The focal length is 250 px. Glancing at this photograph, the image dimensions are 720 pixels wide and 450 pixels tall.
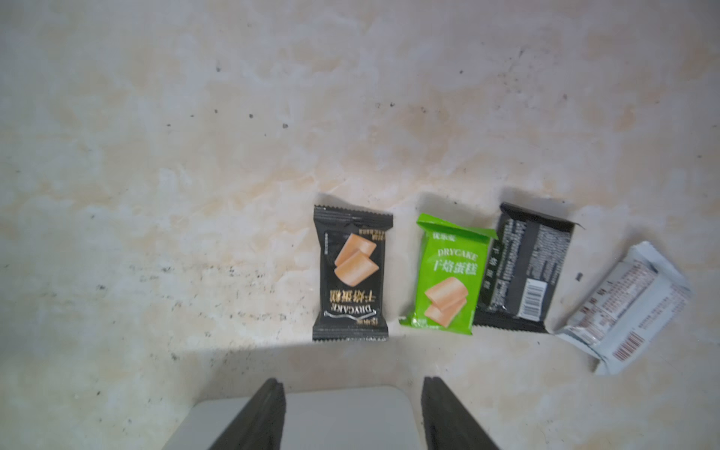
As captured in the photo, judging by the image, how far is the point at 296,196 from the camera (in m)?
0.176

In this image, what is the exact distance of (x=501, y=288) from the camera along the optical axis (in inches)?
6.69

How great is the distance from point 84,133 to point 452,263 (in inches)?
10.27

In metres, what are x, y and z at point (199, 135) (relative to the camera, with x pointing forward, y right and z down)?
(0.169, -0.104, -0.062)

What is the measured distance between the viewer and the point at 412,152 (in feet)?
0.557

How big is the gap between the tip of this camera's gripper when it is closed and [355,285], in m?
0.078

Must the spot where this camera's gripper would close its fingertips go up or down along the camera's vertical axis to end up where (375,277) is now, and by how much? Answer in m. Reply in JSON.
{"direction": "up", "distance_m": 0.024}

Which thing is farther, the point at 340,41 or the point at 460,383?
the point at 460,383

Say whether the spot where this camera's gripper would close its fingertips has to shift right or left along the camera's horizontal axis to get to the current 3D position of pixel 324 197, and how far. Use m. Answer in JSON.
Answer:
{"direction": "left", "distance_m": 0.022}

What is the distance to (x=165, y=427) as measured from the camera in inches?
8.19

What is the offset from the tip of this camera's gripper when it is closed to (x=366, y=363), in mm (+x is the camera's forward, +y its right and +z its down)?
(102, 8, 43)

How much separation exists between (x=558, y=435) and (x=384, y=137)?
0.262 m

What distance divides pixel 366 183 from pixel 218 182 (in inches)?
4.03

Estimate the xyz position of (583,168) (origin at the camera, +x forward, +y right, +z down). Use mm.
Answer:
(170, 154, -42)

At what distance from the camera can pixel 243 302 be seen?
18.9 cm

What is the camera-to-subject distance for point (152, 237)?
18.1cm

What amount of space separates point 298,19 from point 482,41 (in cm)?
11.6

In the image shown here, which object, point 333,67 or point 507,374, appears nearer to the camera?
point 333,67

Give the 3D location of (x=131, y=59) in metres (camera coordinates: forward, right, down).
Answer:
(0.162, -0.143, -0.105)

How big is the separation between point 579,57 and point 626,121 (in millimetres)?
50

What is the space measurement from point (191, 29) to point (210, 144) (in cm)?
6.5

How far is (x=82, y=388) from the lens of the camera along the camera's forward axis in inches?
7.99

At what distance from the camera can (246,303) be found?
189mm

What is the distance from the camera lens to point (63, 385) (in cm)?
20.3

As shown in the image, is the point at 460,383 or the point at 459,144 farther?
the point at 460,383
